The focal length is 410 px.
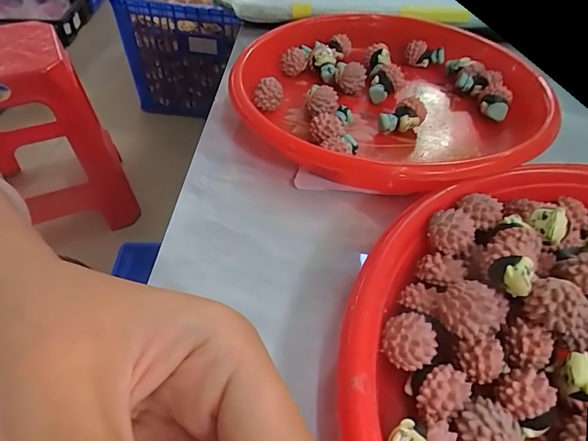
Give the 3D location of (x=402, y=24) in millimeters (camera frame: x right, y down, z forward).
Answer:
(87, -158, 332)

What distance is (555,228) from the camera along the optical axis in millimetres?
170

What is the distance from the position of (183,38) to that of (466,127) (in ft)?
4.72

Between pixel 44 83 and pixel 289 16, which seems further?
pixel 44 83

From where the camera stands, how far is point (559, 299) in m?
0.15

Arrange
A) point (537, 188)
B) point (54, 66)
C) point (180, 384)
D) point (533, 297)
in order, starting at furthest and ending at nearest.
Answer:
1. point (54, 66)
2. point (537, 188)
3. point (533, 297)
4. point (180, 384)

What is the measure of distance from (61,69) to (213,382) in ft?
3.73

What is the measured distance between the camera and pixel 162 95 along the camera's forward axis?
5.612ft

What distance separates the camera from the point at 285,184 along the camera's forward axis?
0.765 ft

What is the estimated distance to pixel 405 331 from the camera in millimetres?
147

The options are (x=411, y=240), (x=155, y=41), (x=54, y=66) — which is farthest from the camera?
(x=155, y=41)

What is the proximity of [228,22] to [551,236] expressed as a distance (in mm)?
1464

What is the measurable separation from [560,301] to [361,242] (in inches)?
3.41

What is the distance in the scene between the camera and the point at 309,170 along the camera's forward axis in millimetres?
232

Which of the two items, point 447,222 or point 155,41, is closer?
point 447,222

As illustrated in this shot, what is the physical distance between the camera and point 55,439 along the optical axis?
2.95 inches

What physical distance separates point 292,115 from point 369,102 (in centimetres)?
5.5

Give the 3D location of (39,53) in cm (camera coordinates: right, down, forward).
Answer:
(-62.0, -40.6, 100.7)

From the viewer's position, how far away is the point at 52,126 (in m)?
1.07

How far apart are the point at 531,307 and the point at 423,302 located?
38 mm

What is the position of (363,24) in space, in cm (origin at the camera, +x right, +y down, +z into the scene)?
(5.5, -15.6, 32.8)

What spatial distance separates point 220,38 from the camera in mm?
1490

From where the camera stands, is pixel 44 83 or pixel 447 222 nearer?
pixel 447 222
